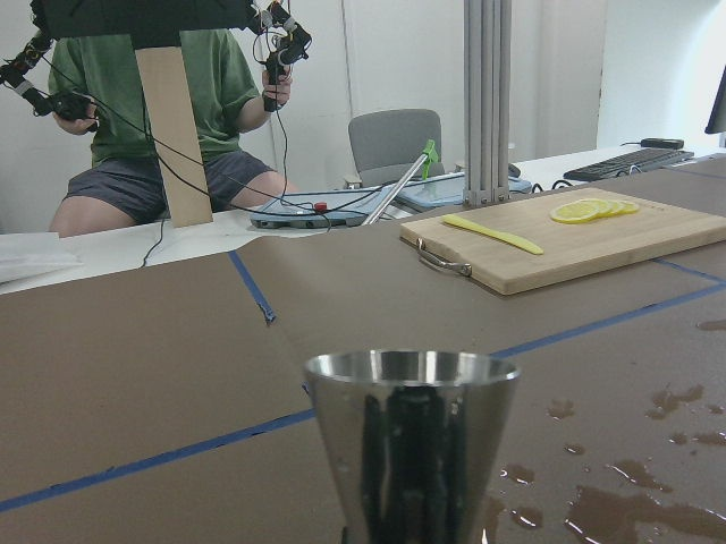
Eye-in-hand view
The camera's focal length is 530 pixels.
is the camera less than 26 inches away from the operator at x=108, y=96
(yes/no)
No
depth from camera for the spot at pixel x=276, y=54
132.2 centimeters
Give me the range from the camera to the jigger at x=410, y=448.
16.4 centimeters
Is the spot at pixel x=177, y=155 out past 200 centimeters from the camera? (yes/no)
No
